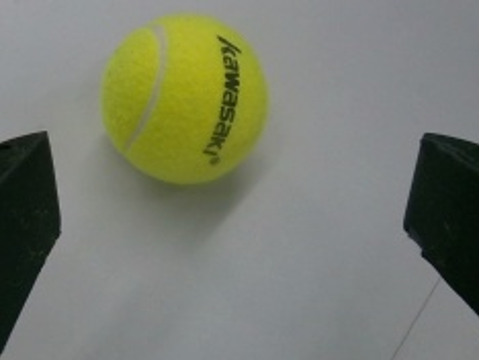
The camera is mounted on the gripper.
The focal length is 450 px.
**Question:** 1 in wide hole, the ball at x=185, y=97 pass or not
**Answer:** No

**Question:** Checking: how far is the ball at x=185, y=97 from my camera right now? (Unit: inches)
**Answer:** It's about 5.9 in away.

